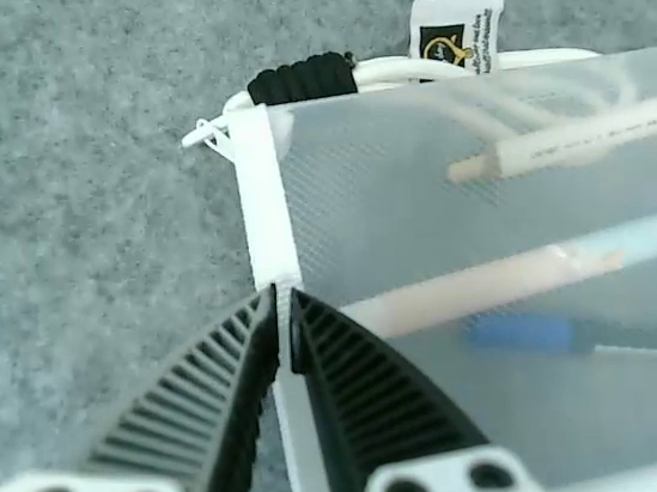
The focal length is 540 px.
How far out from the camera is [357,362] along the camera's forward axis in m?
0.097

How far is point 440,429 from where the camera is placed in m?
0.079

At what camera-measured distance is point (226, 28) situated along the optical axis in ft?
0.641

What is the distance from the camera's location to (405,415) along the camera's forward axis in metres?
0.083

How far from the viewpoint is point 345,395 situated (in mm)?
90

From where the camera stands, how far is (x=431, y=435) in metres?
0.079

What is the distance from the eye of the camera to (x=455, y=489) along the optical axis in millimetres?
68
